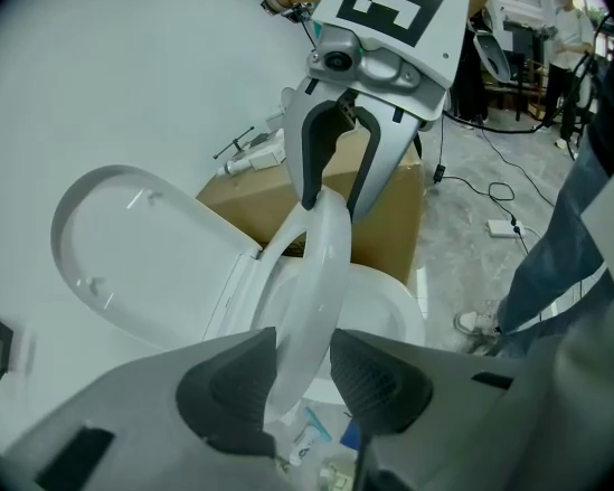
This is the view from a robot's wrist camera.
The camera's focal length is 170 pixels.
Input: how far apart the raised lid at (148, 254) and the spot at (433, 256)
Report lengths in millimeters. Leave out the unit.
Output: 1145
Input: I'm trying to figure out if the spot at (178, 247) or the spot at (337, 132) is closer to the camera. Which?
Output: spot at (337, 132)
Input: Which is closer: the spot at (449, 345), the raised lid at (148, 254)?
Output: raised lid at (148, 254)
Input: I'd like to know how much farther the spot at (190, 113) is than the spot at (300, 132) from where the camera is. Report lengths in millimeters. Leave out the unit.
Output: 449
